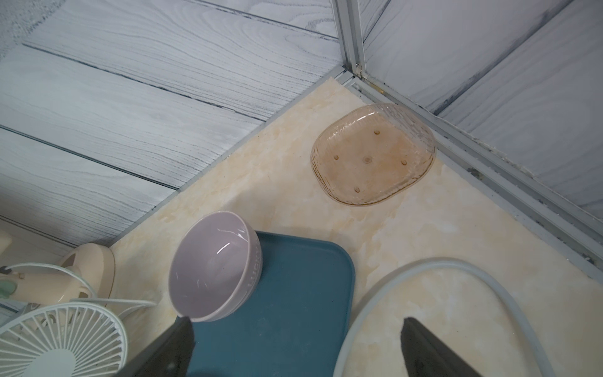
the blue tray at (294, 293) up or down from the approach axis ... Down.
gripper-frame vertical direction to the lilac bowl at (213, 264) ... Down.
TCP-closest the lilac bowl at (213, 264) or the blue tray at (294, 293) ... The blue tray.
